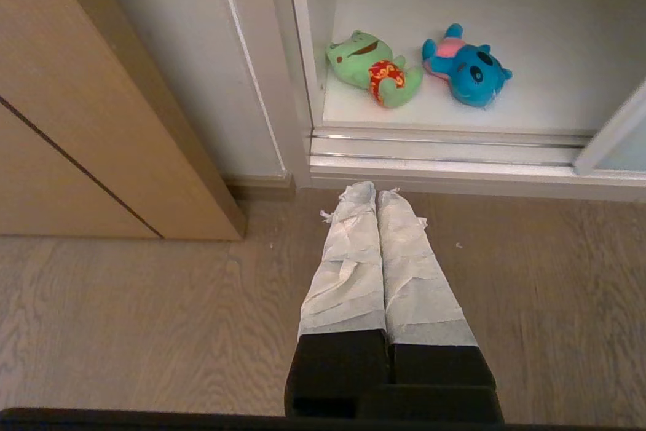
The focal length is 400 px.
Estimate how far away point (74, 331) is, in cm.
72.6
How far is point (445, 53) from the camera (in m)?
0.760
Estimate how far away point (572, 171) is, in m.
0.736
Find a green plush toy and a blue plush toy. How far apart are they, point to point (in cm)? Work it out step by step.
Green plush toy: at (365, 67), depth ≈ 75.4 cm
Blue plush toy: at (460, 63), depth ≈ 73.1 cm
Gap across the image ≈ 17.3 cm
Depth gap = 75.4 − 73.1 = 2.3 cm
Straight-line distance = √(gap across the image² + depth gap²) = √(17.3² + 2.3²) = 17.5 cm
